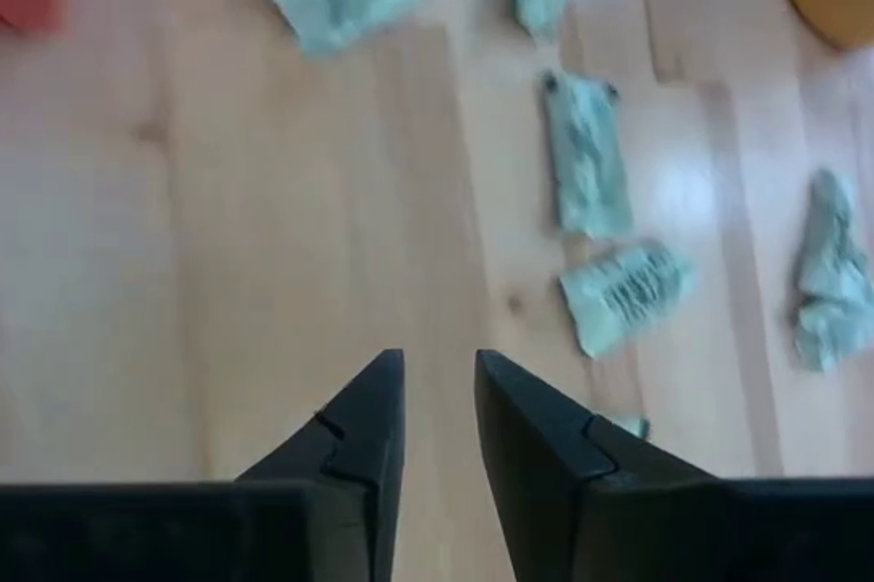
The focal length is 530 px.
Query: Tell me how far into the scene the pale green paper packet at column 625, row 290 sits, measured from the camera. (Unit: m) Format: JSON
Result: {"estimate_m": 0.18}
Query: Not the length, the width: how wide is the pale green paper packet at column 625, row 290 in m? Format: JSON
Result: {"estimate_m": 0.03}
